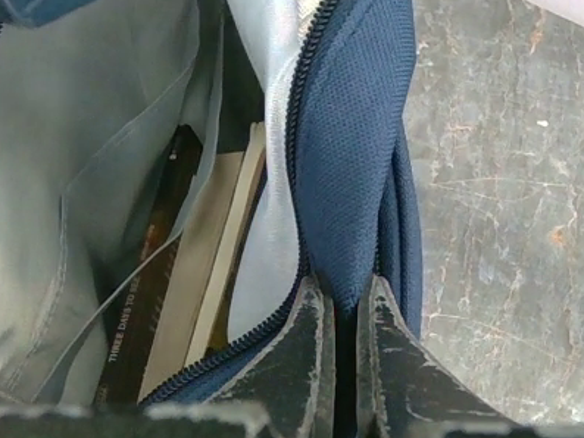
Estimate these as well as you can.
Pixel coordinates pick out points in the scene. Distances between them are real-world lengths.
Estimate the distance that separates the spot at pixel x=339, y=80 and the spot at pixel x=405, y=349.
That's roughly 0.058m.
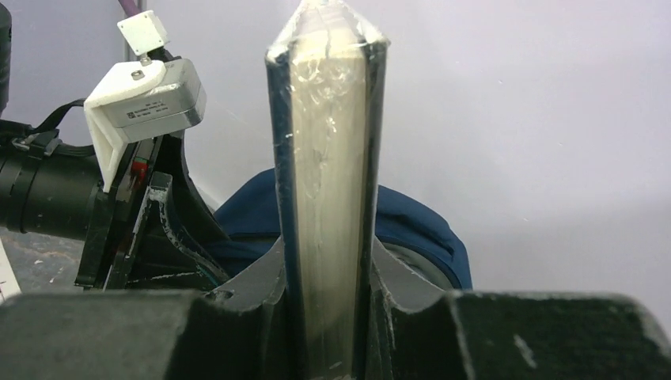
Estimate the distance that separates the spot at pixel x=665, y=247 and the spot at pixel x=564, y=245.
That's roughly 0.103m.
